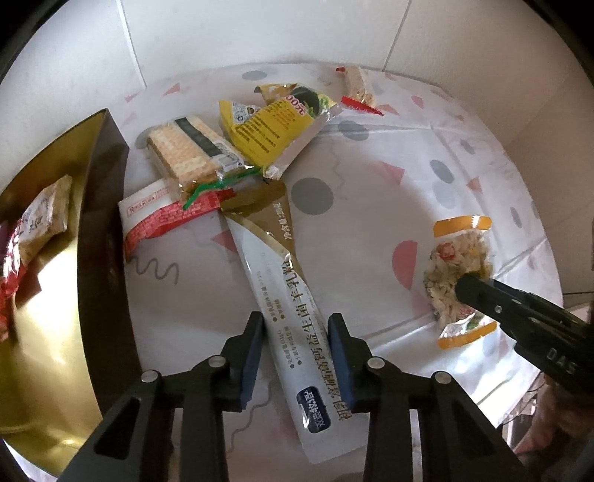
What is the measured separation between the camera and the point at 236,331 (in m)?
0.119

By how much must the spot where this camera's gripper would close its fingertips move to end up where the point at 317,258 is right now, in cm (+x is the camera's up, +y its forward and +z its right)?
(3.4, 0.7, 1.4)

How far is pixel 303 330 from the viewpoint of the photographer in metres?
0.106

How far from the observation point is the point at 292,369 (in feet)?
0.328

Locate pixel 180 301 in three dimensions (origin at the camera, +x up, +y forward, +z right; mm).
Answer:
(-26, 120, -68)

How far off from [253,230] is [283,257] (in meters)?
0.023

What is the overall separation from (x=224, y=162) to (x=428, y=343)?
0.175 m

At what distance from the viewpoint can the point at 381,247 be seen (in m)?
0.145

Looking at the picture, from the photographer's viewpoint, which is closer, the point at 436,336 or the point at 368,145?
the point at 436,336

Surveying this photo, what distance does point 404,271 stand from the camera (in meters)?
0.141

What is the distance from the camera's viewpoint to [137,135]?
0.160 metres

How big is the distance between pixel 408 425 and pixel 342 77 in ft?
1.099

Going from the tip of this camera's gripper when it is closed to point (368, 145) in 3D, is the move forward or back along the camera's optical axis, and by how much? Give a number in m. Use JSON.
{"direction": "forward", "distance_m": 0.047}

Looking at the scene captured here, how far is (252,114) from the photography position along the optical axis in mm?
133

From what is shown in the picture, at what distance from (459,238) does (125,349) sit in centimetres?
21.1

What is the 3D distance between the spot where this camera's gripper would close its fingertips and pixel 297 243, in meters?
0.044

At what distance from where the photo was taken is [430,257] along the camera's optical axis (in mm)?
140

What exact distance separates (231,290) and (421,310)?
0.404ft

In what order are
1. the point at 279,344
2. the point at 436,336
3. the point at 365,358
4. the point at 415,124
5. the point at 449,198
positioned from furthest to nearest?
the point at 415,124 → the point at 449,198 → the point at 436,336 → the point at 279,344 → the point at 365,358

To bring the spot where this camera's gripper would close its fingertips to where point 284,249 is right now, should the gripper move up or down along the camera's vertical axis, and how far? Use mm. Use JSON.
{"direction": "up", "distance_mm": 39}

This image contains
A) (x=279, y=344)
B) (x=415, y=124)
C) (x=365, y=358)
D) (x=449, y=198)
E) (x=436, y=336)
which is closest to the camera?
(x=365, y=358)

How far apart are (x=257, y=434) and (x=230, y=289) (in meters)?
0.088

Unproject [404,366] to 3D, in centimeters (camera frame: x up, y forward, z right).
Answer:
(-6.9, 12.0, 7.0)

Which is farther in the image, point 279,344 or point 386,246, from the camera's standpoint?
point 386,246

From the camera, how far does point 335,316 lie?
109mm

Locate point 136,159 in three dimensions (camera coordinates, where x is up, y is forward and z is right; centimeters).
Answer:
(8.6, 15.0, -13.9)

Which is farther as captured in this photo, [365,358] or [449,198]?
[449,198]
